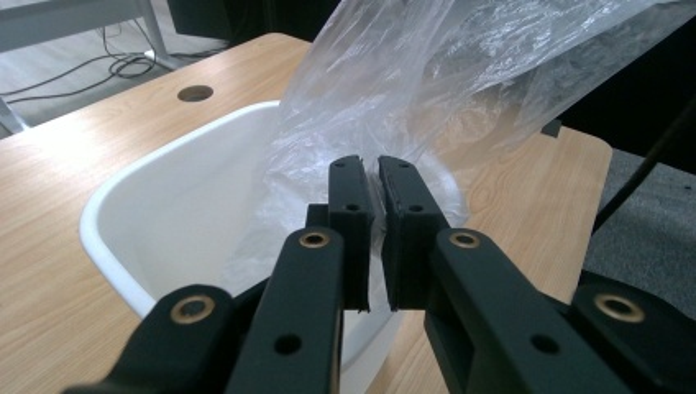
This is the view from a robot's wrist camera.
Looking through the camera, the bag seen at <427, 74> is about 12.5 centimeters away.
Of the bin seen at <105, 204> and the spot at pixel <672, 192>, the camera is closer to the bin seen at <105, 204>.
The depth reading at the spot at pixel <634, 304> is 5.8 centimeters.
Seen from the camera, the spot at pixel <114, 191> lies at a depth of 14.4 centimeters.
